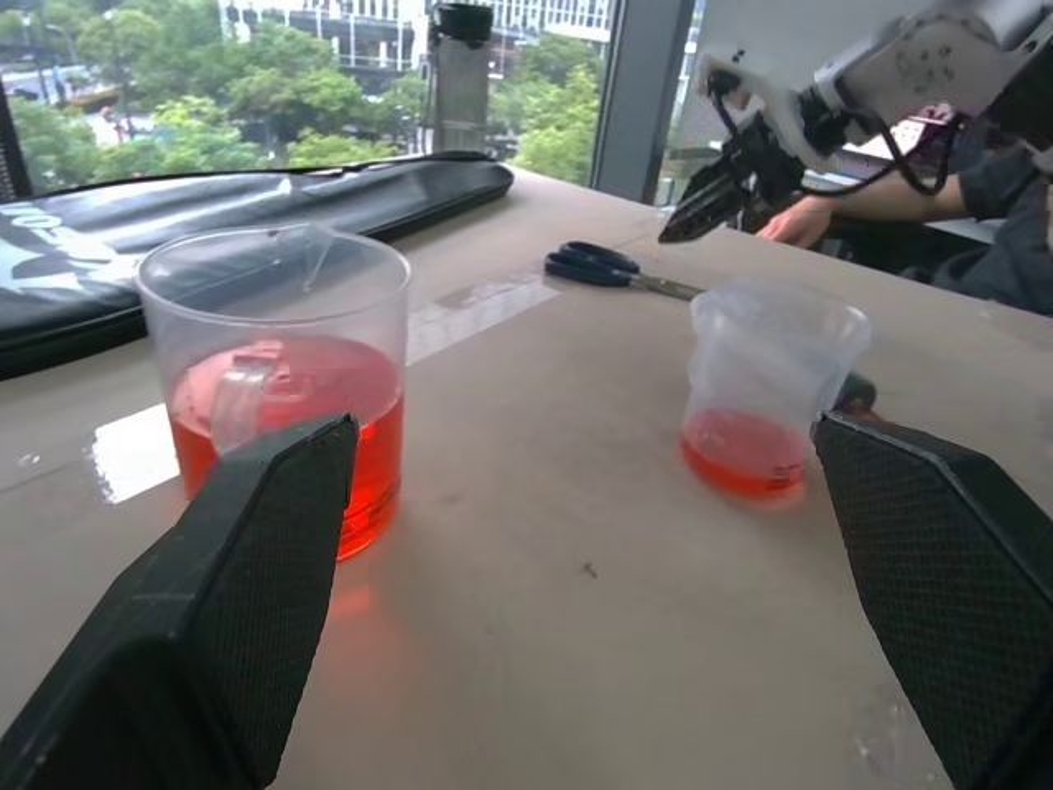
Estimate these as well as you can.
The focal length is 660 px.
Query: From the gripper camera's point of view, where exactly is the larger cup? Please answer with x, y, z in inches using the axes x right, y down, z forward.
Result: (-2.8, -0.9, 7.2)
Query: What are the camera-frame x, y, z coordinates of the scissors, in inches? The axes are x right, y down, z forward.
Result: (1.7, -4.2, 19.8)
Query: Where would the red liquid be in the camera's coordinate system (x right, y down, z forward)? Give x, y, z in inches.
Result: (3.8, 0.9, 11.4)
